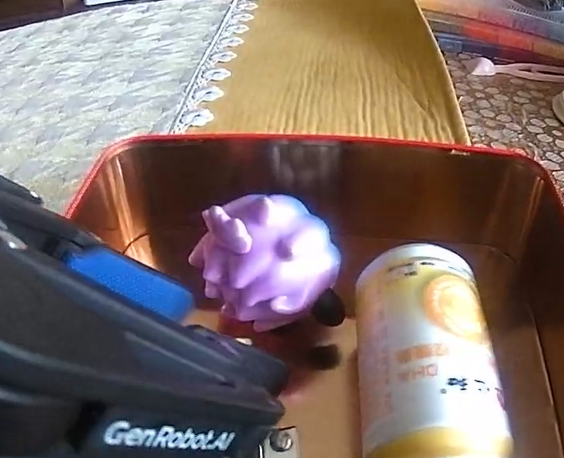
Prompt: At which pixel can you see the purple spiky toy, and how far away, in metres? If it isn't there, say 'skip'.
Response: (269, 269), 0.189 m

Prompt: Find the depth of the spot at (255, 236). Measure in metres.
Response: around 0.191 m

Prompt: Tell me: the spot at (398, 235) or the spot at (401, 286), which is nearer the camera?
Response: the spot at (401, 286)

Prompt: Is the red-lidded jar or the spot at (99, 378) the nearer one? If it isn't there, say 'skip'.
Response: skip

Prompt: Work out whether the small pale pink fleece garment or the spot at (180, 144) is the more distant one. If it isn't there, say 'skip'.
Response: skip

